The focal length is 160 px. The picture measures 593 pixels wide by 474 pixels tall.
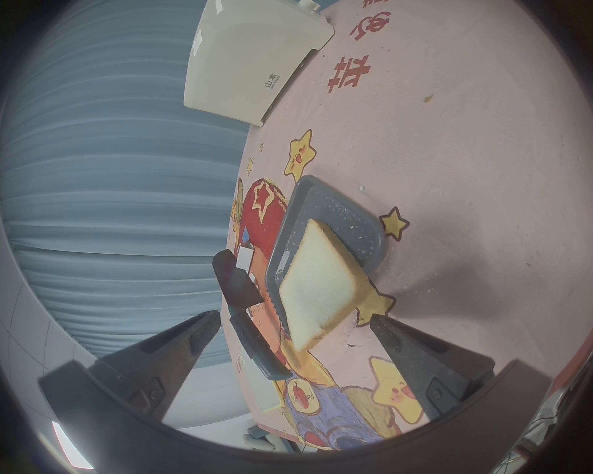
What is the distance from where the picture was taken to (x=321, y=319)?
0.334 feet

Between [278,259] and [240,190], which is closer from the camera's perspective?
[278,259]

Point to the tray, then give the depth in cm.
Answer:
(346, 222), 11.1 cm

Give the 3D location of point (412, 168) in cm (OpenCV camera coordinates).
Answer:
(6.8, -4.0, 7.7)

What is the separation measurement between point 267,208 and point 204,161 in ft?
2.360

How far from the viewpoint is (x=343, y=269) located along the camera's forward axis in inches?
3.52

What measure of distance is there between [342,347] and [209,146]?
91.9cm

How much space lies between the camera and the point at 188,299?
1.201 meters

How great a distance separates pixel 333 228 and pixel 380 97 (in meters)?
0.109

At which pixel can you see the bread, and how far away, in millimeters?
(317, 287), 111 millimeters

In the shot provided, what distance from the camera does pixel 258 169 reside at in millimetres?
286

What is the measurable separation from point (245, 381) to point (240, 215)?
1.904 feet

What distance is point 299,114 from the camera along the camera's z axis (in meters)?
0.176

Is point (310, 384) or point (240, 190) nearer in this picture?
point (310, 384)

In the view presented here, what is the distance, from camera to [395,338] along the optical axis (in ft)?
0.221

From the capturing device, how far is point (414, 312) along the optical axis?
0.075 meters

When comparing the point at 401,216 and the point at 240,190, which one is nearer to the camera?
the point at 401,216

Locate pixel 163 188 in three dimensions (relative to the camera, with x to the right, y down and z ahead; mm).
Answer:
(-701, -256, 672)

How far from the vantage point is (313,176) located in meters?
0.143
